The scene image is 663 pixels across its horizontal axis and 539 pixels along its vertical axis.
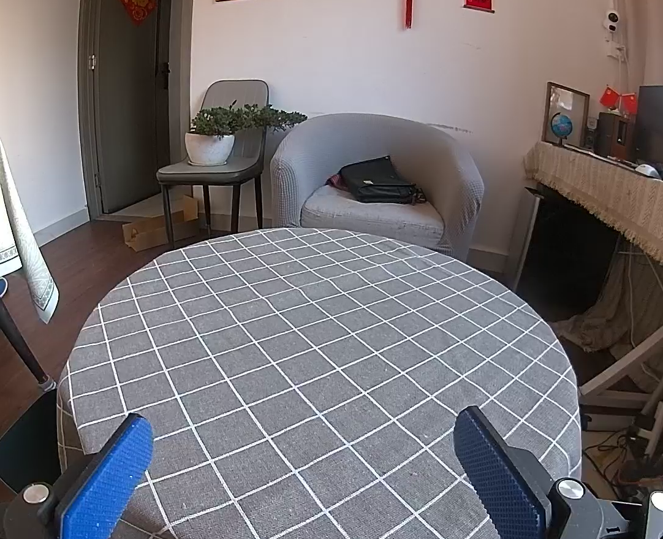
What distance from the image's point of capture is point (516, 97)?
149.2cm

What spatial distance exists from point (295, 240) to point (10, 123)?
2.083 meters

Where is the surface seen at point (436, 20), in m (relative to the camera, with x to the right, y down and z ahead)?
(0.503, -1.157, 1.418)

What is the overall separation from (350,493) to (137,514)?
4.91 inches

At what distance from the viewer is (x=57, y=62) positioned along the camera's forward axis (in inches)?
62.60

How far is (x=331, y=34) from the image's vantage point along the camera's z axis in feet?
5.037

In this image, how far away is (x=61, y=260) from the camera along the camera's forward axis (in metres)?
1.622

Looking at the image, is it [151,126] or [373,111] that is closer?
[373,111]

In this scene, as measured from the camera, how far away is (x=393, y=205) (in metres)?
1.336

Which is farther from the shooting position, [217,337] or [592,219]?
[592,219]

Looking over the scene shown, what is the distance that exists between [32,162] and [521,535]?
2.494 metres

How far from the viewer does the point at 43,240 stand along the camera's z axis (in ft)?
5.989

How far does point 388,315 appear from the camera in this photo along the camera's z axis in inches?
14.64

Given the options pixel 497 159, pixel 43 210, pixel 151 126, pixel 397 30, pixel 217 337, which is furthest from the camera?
pixel 151 126

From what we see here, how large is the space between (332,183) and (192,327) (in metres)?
1.313

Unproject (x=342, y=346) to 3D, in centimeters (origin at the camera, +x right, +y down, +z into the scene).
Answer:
(1.0, 6.6, 31.8)

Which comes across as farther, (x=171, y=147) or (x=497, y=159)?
(x=171, y=147)

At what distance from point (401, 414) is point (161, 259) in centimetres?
35.2

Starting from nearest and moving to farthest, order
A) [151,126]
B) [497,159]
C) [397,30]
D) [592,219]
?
[592,219], [397,30], [497,159], [151,126]

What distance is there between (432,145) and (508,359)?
130.7 centimetres

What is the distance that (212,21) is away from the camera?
1579 mm

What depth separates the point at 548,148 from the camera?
1.409 metres

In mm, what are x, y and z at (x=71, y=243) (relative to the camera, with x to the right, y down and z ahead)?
(-1519, -186, 1833)
